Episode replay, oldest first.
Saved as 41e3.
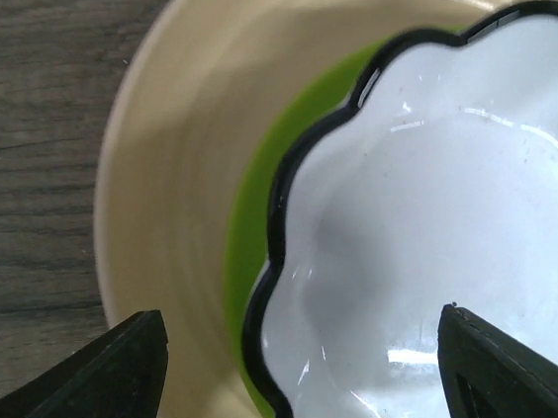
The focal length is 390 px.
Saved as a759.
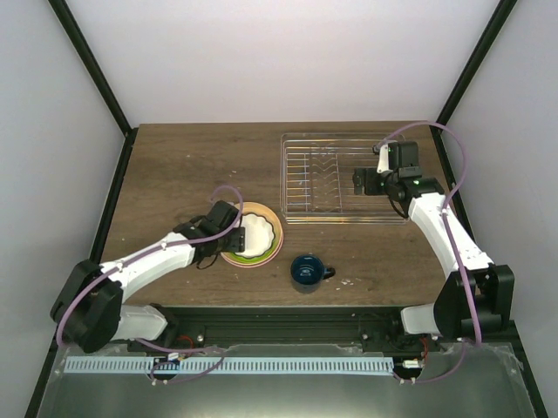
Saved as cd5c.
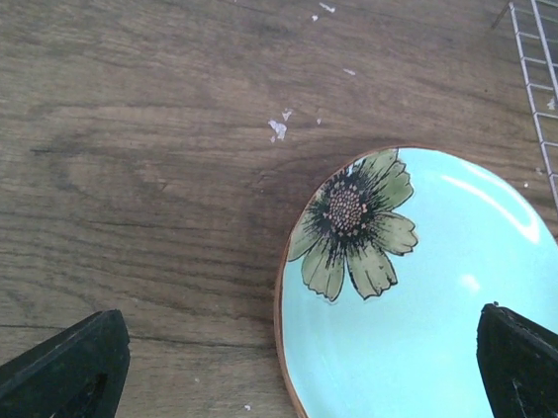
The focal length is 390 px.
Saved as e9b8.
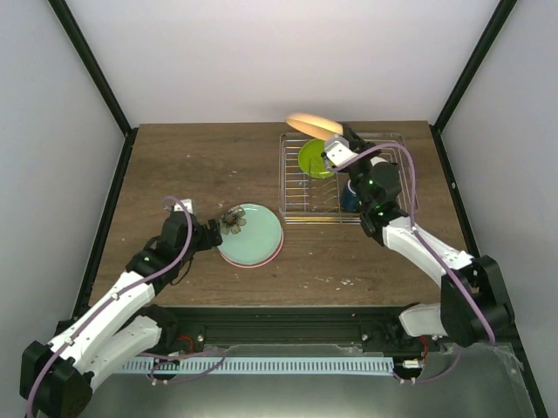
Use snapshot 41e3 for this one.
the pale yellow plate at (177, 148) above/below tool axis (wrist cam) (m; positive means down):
-0.03
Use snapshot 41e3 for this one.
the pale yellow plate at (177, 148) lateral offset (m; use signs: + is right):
-0.04
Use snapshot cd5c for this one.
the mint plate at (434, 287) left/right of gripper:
right
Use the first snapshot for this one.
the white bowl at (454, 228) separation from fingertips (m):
0.06
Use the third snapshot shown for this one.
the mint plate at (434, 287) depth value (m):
0.24
